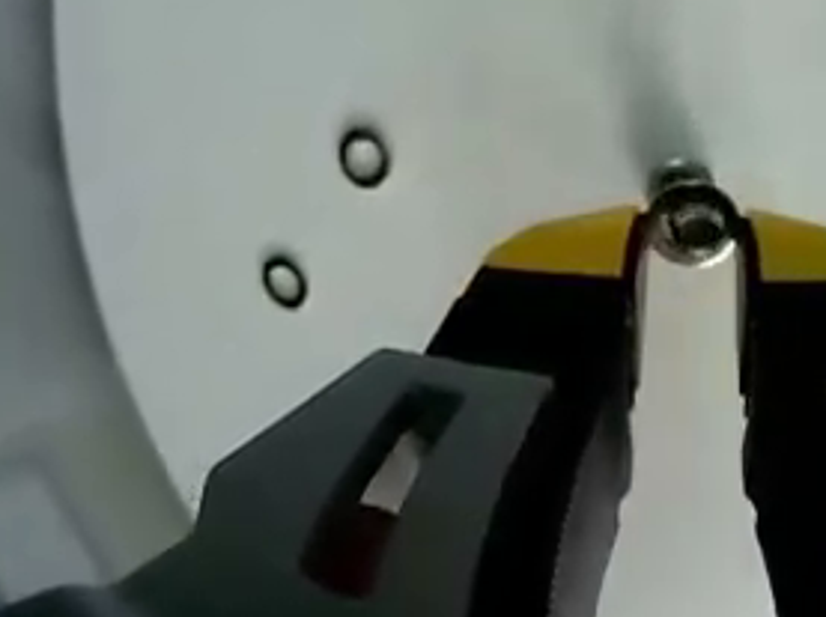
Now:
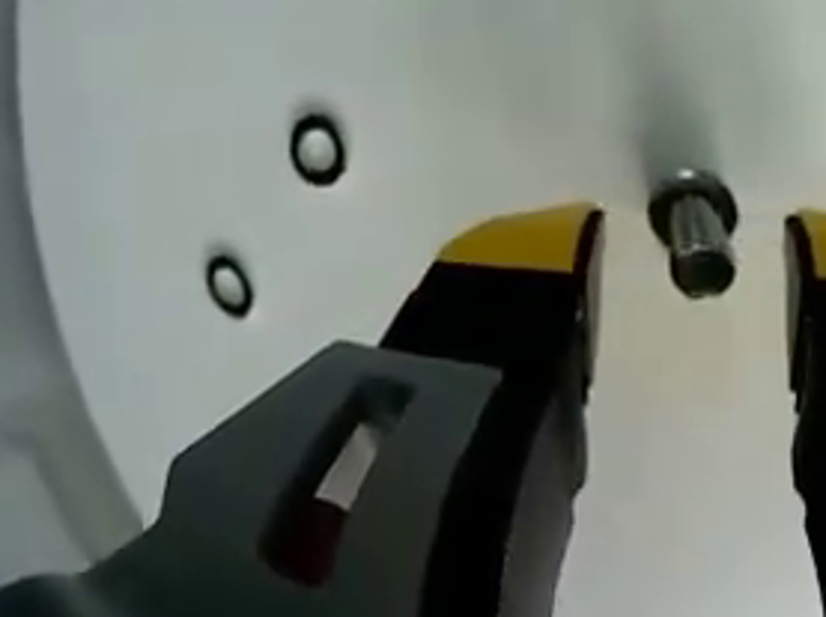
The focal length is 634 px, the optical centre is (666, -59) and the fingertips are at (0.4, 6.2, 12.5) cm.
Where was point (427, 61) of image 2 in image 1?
[457, 78]
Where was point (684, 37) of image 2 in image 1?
[676, 56]
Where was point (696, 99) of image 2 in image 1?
[688, 111]
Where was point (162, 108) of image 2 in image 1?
[210, 127]
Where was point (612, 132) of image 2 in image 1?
[620, 141]
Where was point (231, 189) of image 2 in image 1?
[280, 196]
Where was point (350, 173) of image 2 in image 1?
[394, 176]
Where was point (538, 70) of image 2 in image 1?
[554, 86]
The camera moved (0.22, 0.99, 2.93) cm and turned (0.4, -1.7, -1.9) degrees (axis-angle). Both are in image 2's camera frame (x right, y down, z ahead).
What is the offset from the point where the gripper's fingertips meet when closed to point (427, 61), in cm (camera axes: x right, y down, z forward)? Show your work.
In image 1: (457, 78)
Lens distortion: significant, but it mostly cancels in the depth
With the camera's turn undone = (457, 78) rotated by (-0.4, 1.7, 1.9) degrees = (473, 75)
Shift in x = 473 − 427 = 46 px
Pixels from centre = 473 − 666 = -193 px
Depth = (focal length × move right − pixels from centre × move ahead) / shift = (634 × 0.22 − (-193) × 2.93) / 46 = (139.48 − (-565.49)) / 46 = 704.97 / 46 = 15.3 cm
Right of the camera ≈ -6.1 cm
Down from the camera ≈ 3.1 cm
Offset = (right, down, depth) − fingertips = (-6.1, 3.1, 15.3) − (0.4, 6.2, 12.5) = (-6.5, -3.1, 2.8) cm
If I closed now, would that point be between the fingertips? no
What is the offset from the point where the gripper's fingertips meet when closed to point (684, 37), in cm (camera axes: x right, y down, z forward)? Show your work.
In image 1: (676, 56)
Lens distortion: too large to triangulate
Depth ≈ 14.9 cm
Right of the camera = (x − centre x) × depth / focal length = (684 − 666) × 14.9 / 634 = 0.4 cm
Down from the camera = (y − centre y) × depth / focal length = (37 − (-59)) × 14.9 / 634 = 2.3 cm
Offset = (right, down, depth) − fingertips = (0.4, 2.3, 14.9) − (0.4, 6.2, 12.5) = (0.0, -3.9, 2.4) cm
If I closed now, would that point be between the fingertips? no
